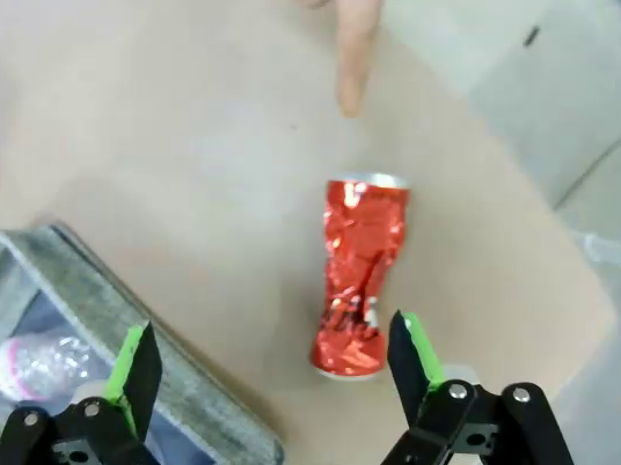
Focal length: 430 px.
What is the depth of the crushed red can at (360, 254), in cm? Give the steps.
Actual size ≈ 12.5 cm
Edge pixels: (346, 378), (370, 174)
Size in pixels = sqrt((370 - 346)^2 + (378 - 174)^2) = 205 px
Depth = focal length * actual size / size in pixels = 430 * 12.5 / 205 = 26.2 cm
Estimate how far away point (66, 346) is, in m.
0.28
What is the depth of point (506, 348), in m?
0.27
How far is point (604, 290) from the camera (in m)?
0.26
